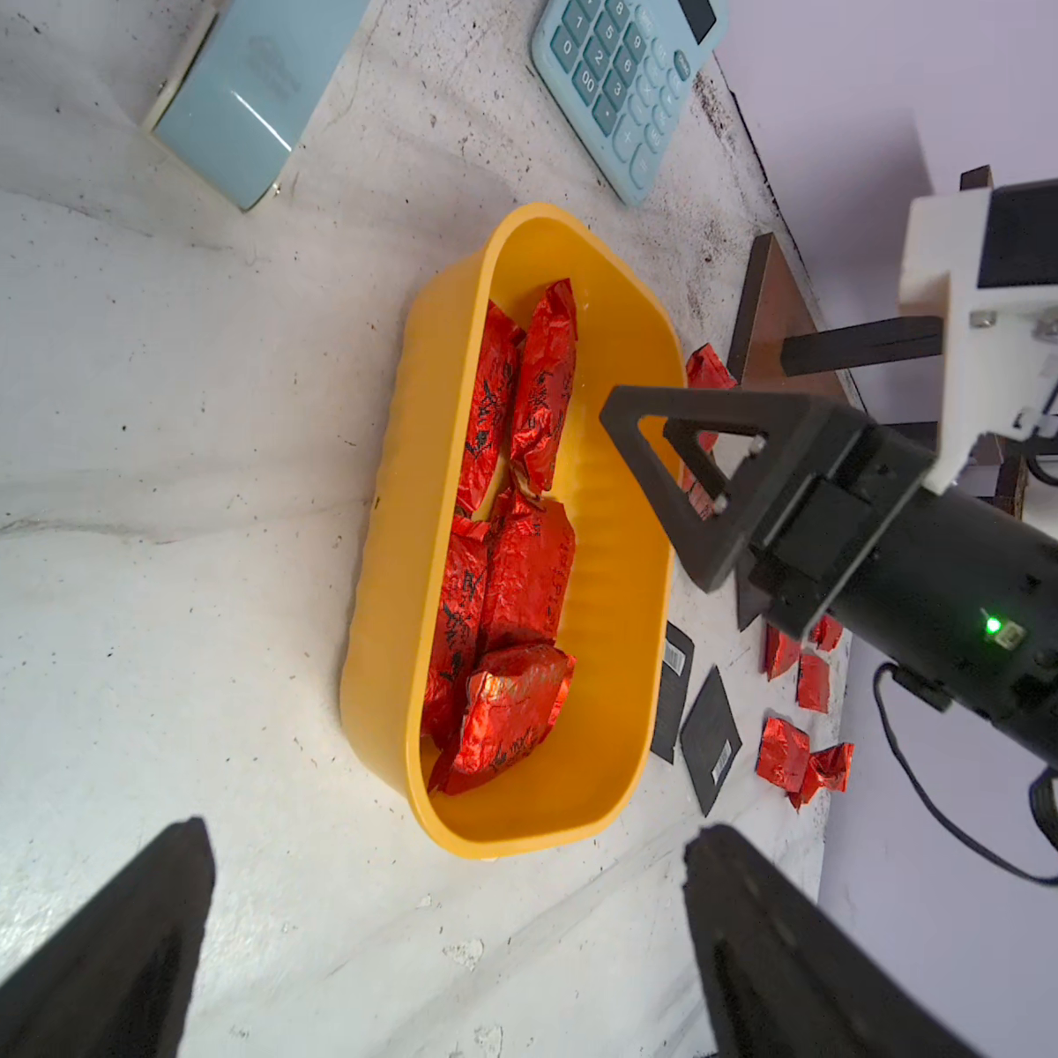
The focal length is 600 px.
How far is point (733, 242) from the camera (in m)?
0.514
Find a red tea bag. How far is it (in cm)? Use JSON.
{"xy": [498, 358], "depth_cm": 28.0}
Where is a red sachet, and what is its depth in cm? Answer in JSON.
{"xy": [521, 677], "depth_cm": 26.0}
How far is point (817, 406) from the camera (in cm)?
18.0
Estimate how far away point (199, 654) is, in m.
0.214
